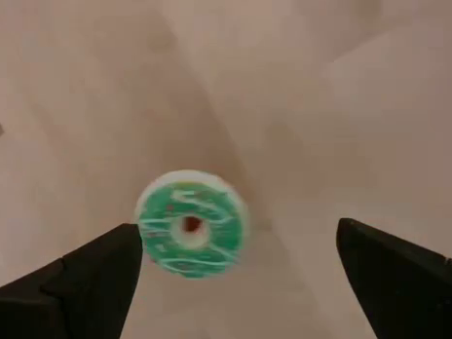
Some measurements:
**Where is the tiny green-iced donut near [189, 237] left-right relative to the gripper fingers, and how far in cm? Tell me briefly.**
2.0 cm to the left.

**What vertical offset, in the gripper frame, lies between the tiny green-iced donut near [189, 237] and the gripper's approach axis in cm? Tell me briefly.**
2.1 cm down in the tool frame.

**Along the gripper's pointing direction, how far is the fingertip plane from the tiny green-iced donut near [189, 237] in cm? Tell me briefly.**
The tiny green-iced donut near [189, 237] is 3.0 cm ahead.

